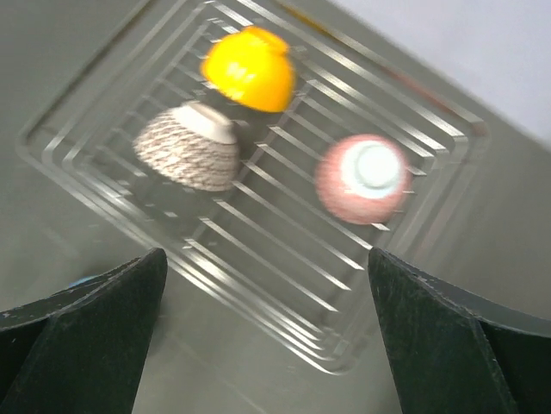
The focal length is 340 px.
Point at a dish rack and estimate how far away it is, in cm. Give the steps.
Location: (261, 246)
Endpoints: (118, 65), (414, 253)
Apparent size = √((414 - 118)² + (253 - 65)²) = 351 px
Physical size ≈ 48.7 cm
Depth = focal length · physical size / apparent size = 340 · 48.7 / 351 = 47.2 cm
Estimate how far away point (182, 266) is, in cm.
42.9
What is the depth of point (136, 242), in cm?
43.2
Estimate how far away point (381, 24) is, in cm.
49.8
